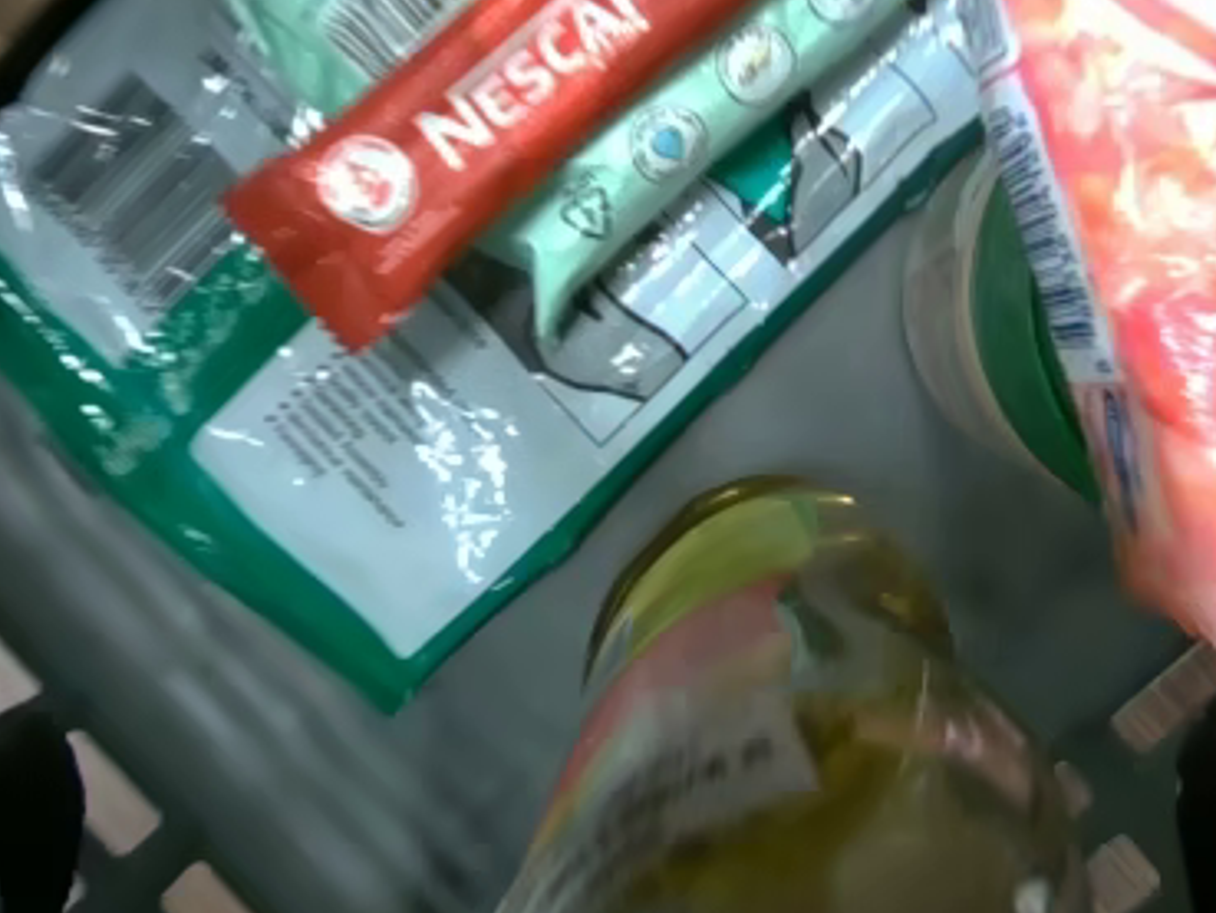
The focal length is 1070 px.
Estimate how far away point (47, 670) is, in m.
0.205
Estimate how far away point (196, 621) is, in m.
0.211
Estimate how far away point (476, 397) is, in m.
0.197
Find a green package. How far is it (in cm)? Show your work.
Location: (614, 186)
Edge pixels: (758, 7), (821, 75)
Apparent size = √((821 - 758)² + (75 - 7)²) = 93 px
Actual size ≈ 1.5 cm
Depth = focal length · actual size / apparent size = 1070 · 1.5 / 93 = 17.3 cm
